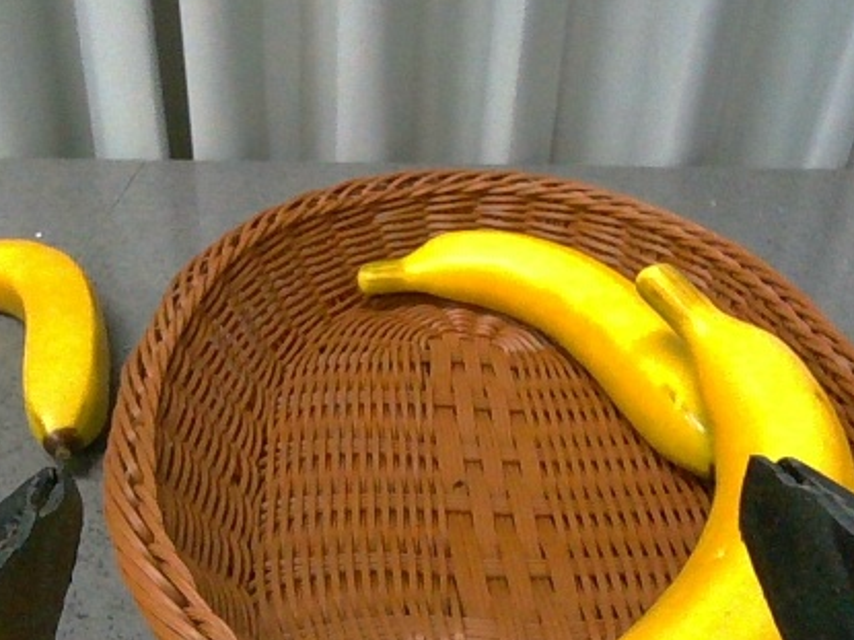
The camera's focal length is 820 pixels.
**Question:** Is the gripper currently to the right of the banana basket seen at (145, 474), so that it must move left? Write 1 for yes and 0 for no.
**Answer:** 1

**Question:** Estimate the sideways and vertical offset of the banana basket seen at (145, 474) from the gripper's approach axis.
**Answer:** 5.9 cm left / 9.5 cm down

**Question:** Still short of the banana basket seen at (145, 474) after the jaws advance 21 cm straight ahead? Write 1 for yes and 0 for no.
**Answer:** 0

